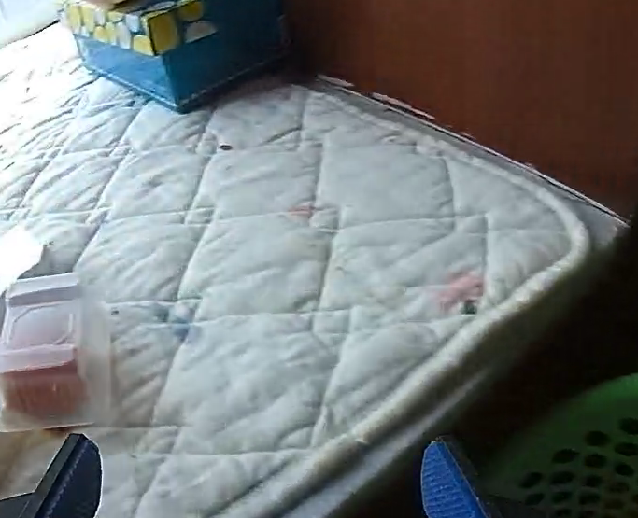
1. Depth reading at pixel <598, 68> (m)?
I'd say 0.250 metres.
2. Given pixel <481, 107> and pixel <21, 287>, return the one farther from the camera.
I'd go with pixel <481, 107>.
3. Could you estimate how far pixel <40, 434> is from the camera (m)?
About 0.242 metres from the camera.
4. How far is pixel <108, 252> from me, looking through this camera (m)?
It's 0.331 metres away.
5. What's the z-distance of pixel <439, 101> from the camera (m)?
It's roughly 0.361 metres from the lens.
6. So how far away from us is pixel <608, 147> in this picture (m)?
0.272 metres, roughly.
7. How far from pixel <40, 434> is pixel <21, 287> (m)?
The distance is about 0.077 metres.
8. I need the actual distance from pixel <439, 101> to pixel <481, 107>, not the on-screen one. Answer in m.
I get 0.035 metres.
